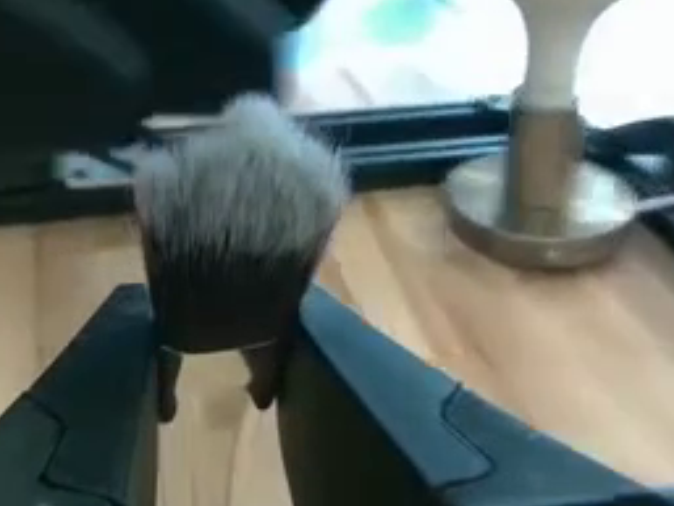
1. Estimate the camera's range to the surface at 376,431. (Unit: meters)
about 0.075 m
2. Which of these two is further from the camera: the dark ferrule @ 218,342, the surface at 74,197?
the surface at 74,197
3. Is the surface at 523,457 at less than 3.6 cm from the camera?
no
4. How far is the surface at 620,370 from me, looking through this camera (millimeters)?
about 432 mm
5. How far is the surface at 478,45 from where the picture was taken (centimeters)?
about 293.8 cm
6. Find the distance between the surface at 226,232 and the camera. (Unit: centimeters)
about 8.9 cm
